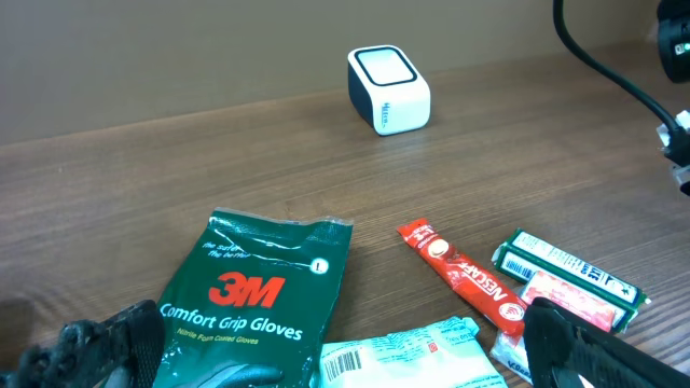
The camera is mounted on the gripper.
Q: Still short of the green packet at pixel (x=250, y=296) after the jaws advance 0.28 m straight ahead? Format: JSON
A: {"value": false}
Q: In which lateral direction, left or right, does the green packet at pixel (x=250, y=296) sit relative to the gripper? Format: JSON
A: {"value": "left"}
